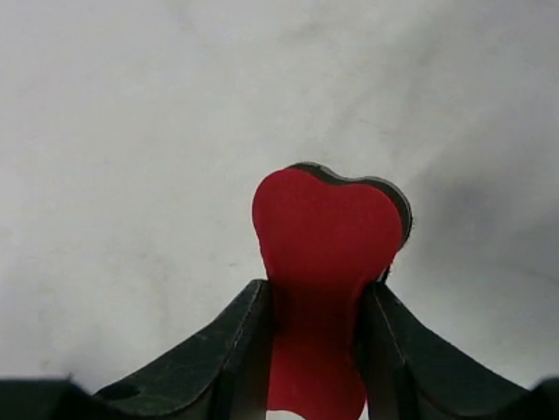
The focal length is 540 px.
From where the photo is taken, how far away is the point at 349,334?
134mm

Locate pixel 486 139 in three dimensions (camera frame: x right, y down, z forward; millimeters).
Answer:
(86, -29, 217)

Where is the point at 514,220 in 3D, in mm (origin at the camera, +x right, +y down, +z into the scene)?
(96, 4, 213)

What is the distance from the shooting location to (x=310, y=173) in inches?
5.07

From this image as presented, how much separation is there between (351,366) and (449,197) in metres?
0.11

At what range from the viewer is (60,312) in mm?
330

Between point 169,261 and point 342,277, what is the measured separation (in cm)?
17.7

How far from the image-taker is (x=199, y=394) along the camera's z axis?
70 millimetres

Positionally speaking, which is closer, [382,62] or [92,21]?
[382,62]

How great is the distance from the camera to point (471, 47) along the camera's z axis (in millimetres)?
217

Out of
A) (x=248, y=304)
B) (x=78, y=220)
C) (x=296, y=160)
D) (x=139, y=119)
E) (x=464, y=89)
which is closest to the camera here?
(x=248, y=304)

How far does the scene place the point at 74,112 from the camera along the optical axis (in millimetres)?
317

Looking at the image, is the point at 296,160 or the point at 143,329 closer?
the point at 296,160

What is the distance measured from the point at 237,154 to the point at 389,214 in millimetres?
154

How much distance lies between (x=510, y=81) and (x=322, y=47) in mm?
85

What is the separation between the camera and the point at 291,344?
140 millimetres

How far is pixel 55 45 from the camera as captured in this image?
321mm

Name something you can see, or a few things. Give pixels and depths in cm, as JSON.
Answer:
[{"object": "red bone-shaped eraser", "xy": [325, 233], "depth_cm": 13.0}]
